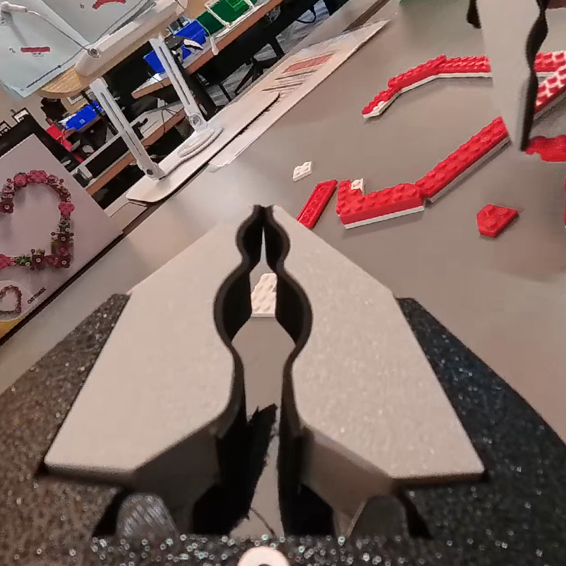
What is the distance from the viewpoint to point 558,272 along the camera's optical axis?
0.596 feet

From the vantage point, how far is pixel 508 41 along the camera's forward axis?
0.182m

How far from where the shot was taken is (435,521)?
6.2cm

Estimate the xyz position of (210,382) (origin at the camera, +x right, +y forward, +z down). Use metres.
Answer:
(-0.012, 0.077, 0.016)

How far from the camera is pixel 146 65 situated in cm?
279.8

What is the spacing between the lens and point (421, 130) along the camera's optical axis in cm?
32.1

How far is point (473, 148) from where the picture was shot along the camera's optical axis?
0.253 metres

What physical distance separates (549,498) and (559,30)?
0.359 meters

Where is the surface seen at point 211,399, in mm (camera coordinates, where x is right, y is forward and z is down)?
(-12, 75, 18)

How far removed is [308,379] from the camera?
0.259ft

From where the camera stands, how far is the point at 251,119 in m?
0.575

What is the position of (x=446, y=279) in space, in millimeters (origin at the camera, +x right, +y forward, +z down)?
(71, 209, -2)

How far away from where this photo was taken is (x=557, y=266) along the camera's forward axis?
0.602ft
